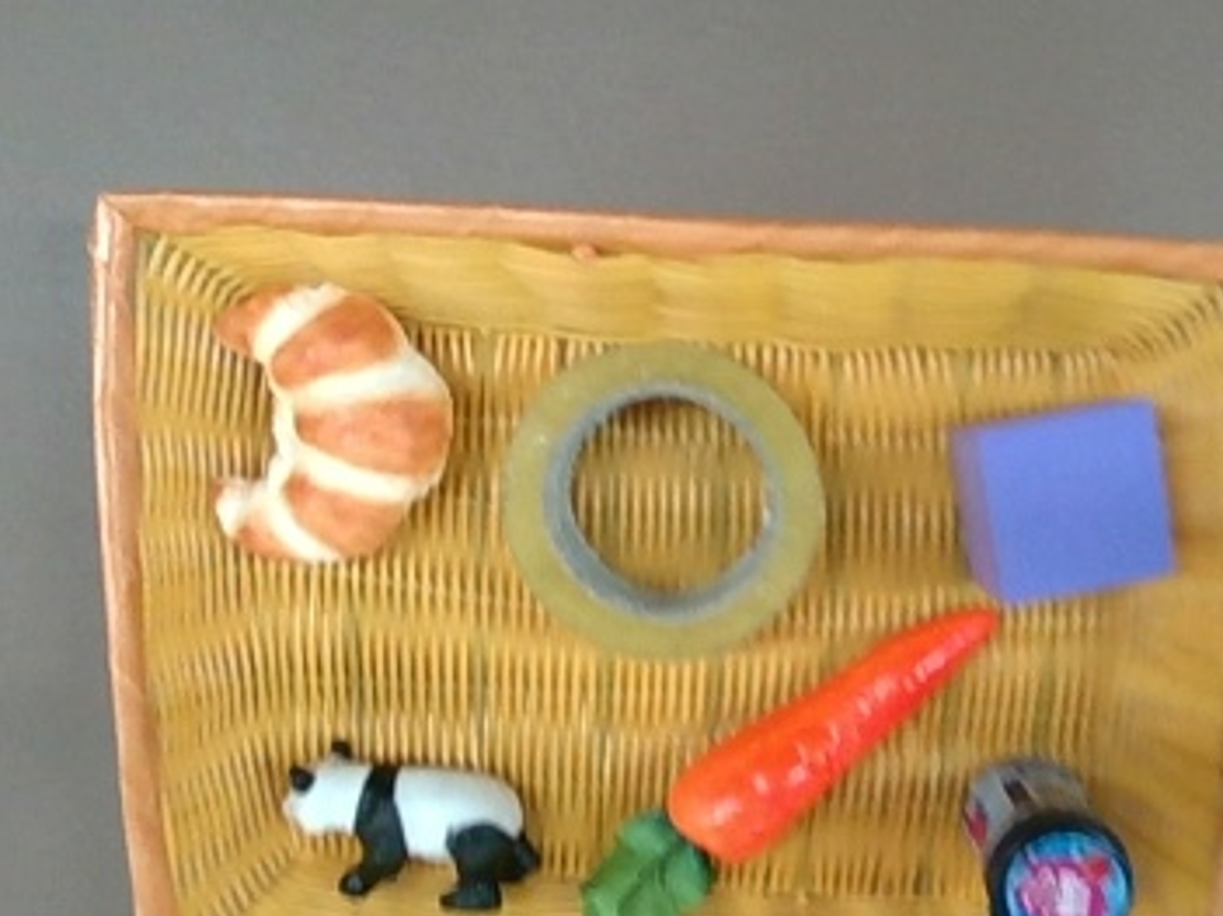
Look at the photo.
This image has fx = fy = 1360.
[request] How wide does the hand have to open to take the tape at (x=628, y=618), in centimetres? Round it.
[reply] roughly 11 centimetres
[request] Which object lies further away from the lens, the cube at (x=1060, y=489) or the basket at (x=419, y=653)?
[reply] The basket is the farther one.
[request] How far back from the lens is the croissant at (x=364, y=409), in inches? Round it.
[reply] It's roughly 18 inches from the lens.
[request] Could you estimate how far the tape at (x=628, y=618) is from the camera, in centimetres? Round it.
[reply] That's 48 centimetres.
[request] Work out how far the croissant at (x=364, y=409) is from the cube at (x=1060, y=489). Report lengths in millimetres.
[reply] approx 239 millimetres
